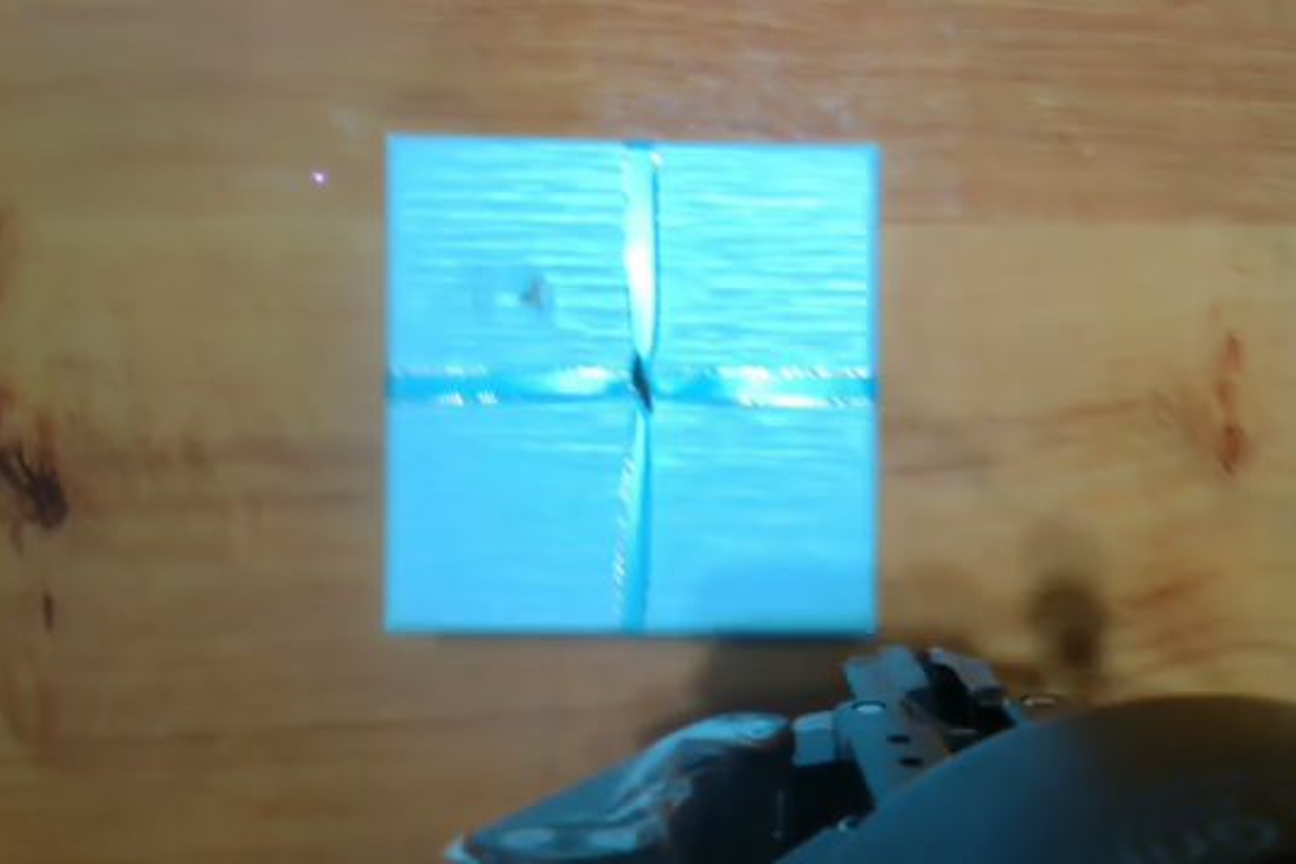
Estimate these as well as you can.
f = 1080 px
**How wide must the gripper open to fit around the gift box? Tell me briefly.**
Somewhere near 14.7 cm.

